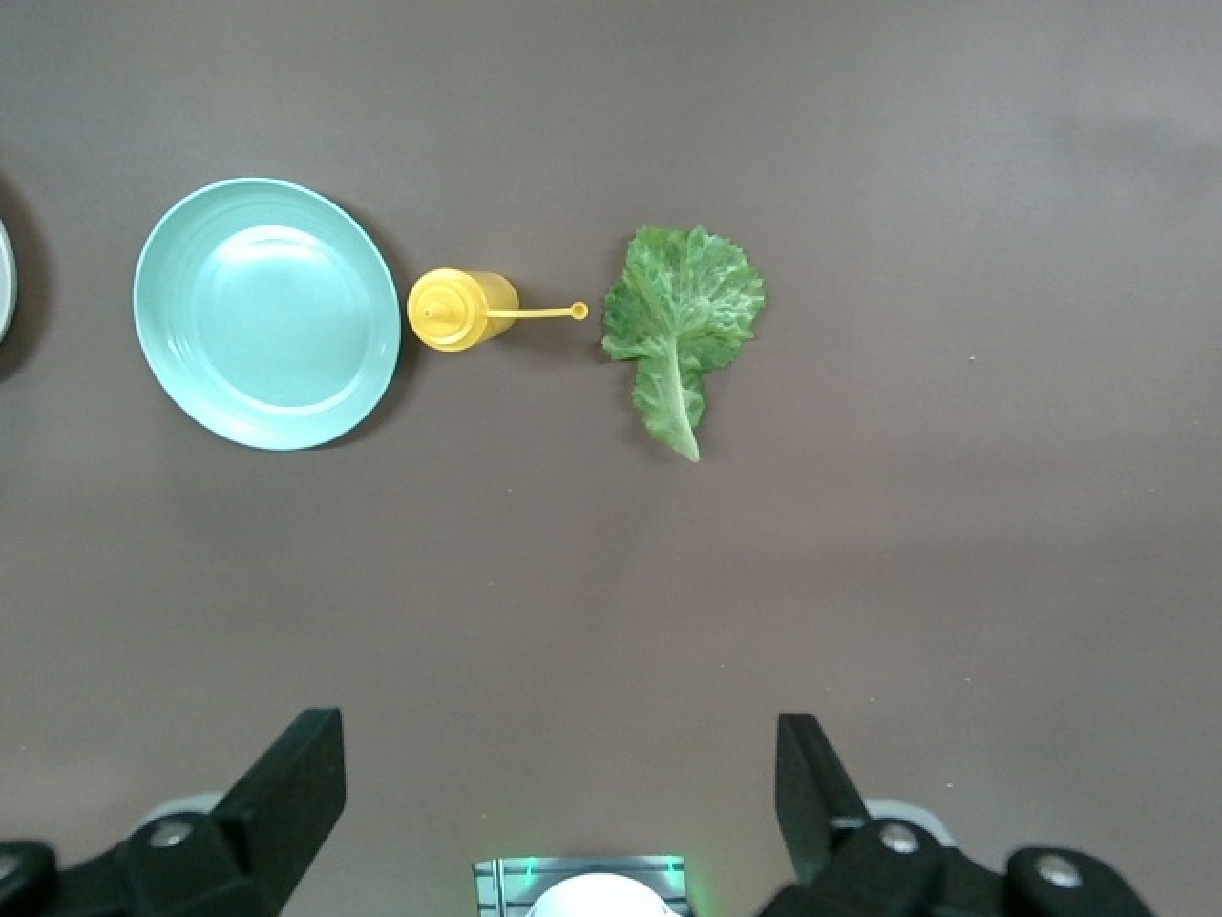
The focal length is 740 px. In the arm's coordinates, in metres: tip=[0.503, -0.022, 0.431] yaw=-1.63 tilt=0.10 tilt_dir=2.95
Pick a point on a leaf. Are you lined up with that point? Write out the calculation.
Leaf: pixel (680, 310)
Spot straight below the gripper: (603, 422)
Error right in the picture ≈ 0.058 m
Error up in the picture ≈ 0.088 m
Picture right, in the arm's axes = (cos(yaw), sin(yaw)) = (cos(-1.63), sin(-1.63)) = (-0.059, -0.998)
Picture up, in the arm's axes = (-sin(yaw), cos(yaw)) = (0.998, -0.059)
Move = error right * picture right + error up * picture up = 0.058 * (-0.059, -0.998) + 0.088 * (0.998, -0.059) = (0.084, -0.063) m
Target = tip + move = (0.503, -0.022) + (0.084, -0.063) = (0.587, -0.085) m
Distance to move = sqrt(0.084^2 + (-0.063)^2) = 0.105 m
Lined up (within 0.02 m)? 0.105 >= 0.02, so no
